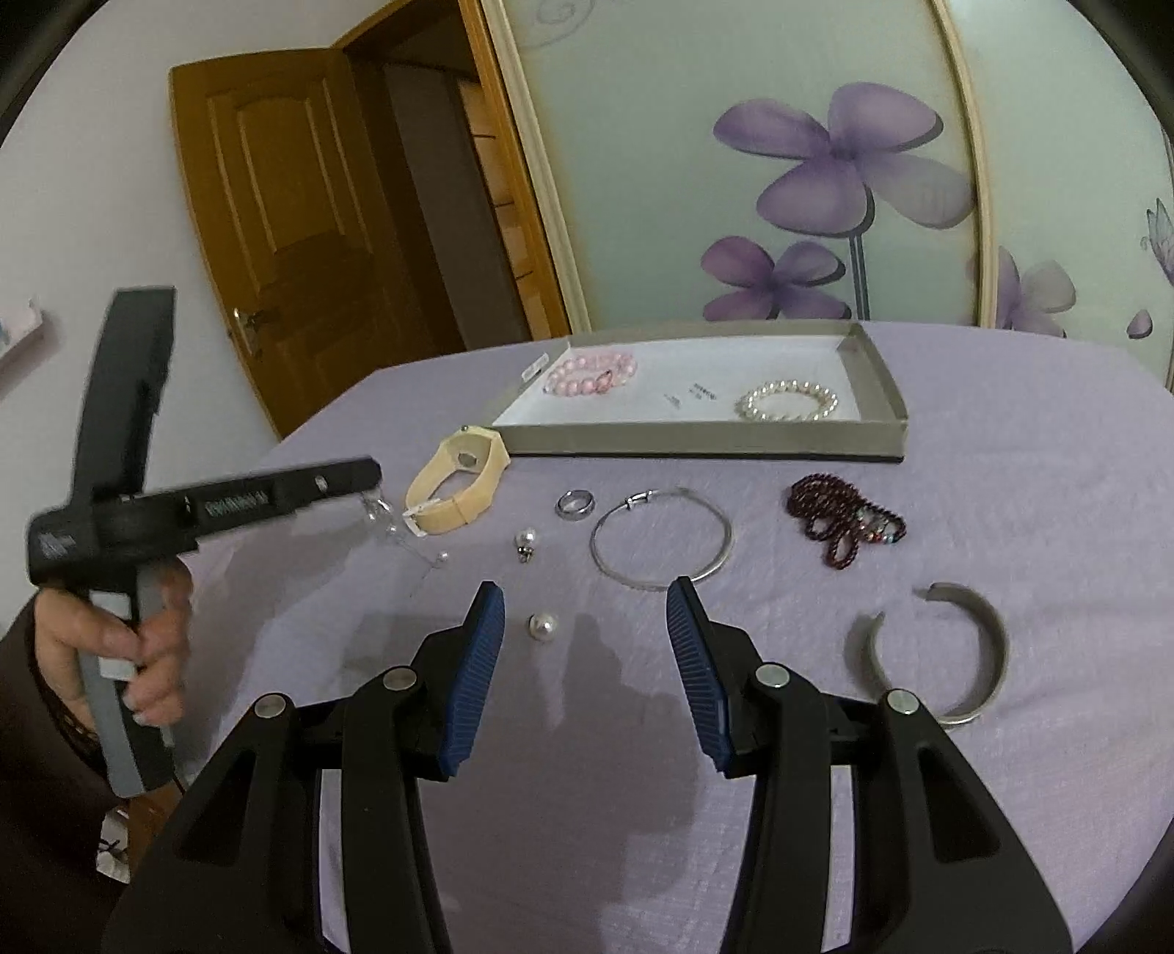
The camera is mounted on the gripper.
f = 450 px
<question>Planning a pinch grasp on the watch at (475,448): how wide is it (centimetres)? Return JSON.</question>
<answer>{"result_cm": 8.1}</answer>
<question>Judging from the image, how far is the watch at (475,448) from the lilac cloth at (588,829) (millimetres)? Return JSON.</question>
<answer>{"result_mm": 246}</answer>
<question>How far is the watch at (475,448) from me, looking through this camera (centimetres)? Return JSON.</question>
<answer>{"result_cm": 30.6}</answer>
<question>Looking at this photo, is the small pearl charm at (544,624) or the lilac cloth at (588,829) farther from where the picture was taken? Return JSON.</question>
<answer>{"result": "small pearl charm"}</answer>
